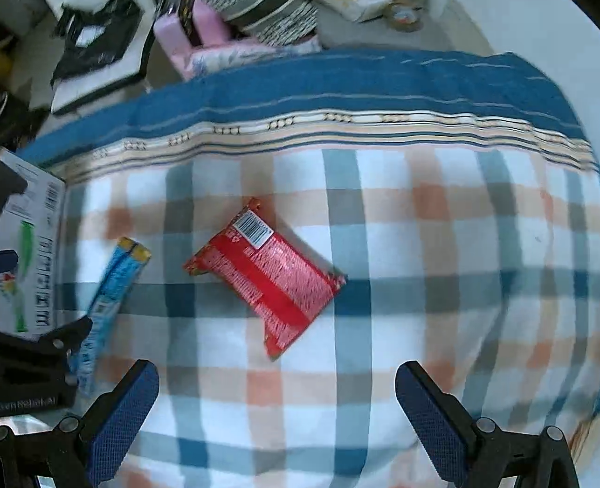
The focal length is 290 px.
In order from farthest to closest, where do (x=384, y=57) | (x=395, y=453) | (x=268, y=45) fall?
(x=268, y=45) > (x=384, y=57) > (x=395, y=453)

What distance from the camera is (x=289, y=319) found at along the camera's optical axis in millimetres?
197

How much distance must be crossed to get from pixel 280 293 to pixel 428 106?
210mm

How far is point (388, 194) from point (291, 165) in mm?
78

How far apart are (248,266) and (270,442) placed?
0.141 metres

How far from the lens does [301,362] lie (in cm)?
20.0

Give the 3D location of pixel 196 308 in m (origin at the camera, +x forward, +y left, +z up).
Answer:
(0.212, 0.081, -0.050)

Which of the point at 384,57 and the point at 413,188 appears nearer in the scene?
the point at 413,188

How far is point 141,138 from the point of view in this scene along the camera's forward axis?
243 millimetres

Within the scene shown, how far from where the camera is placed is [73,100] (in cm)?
66.3

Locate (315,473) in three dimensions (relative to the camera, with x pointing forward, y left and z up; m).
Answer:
(0.179, -0.017, -0.183)

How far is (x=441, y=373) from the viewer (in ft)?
0.620

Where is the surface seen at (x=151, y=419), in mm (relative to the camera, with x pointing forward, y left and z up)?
(193, 129, -151)

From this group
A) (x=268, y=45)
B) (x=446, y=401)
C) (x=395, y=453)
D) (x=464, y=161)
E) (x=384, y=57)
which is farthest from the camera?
(x=268, y=45)

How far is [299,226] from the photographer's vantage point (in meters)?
0.216

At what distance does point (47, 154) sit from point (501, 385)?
1.811ft

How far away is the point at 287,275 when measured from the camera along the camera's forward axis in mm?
199

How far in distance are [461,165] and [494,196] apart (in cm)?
3.8

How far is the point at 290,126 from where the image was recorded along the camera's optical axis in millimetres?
231

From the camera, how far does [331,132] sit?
0.226m

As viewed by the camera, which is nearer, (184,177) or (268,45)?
(184,177)

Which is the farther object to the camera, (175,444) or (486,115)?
(486,115)

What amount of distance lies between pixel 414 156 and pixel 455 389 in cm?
19.0
